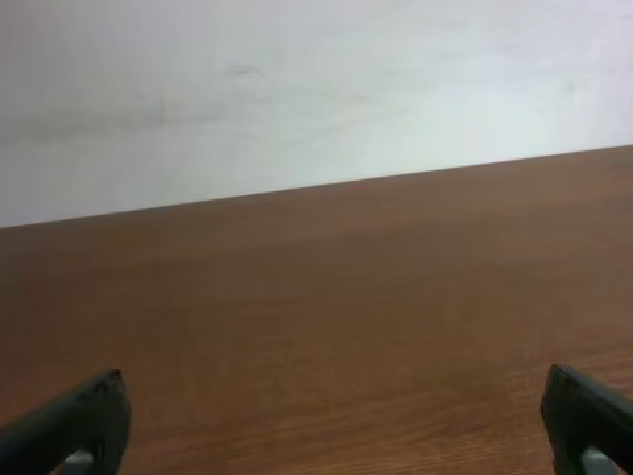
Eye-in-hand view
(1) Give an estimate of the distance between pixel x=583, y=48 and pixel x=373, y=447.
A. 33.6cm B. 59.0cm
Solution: B.
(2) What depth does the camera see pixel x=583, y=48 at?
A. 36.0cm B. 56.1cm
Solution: B.
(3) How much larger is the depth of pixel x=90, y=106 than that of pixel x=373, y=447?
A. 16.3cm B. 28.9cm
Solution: B.
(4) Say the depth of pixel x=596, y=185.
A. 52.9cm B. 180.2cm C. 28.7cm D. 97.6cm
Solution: A.
